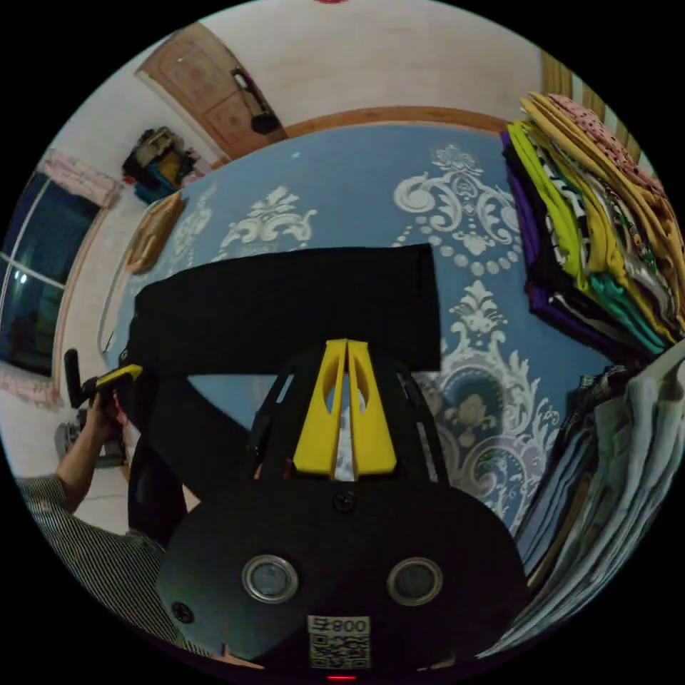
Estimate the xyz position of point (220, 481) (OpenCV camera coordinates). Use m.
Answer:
(-0.237, 0.260, 0.304)

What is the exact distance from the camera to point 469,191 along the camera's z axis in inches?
10.38

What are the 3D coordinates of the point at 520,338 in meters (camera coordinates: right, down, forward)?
(0.248, -0.014, 0.211)

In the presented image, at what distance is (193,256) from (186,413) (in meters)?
0.450

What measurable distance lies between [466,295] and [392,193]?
9.53 inches

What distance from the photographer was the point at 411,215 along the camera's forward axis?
290 mm

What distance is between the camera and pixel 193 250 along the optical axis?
0.484 meters

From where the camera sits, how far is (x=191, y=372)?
1.233 ft

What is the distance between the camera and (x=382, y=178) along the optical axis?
321 mm

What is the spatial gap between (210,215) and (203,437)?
66.4 centimetres

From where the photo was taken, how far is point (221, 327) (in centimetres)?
36.4

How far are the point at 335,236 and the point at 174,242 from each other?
728 mm

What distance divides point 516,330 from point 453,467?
8.03 inches

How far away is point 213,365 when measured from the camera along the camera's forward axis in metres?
0.358

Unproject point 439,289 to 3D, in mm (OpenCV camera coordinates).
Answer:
(139, -84, 258)

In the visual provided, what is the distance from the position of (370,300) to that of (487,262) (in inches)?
7.68

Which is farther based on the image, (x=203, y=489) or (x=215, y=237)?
(x=215, y=237)

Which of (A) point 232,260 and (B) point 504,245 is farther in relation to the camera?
(A) point 232,260

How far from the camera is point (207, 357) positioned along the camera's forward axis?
0.365 metres

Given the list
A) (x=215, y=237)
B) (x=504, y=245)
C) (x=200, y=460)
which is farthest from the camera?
(x=215, y=237)

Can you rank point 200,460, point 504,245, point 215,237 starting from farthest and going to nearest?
point 215,237 > point 200,460 > point 504,245

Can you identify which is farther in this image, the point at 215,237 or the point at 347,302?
the point at 215,237

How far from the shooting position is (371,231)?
12.05 inches
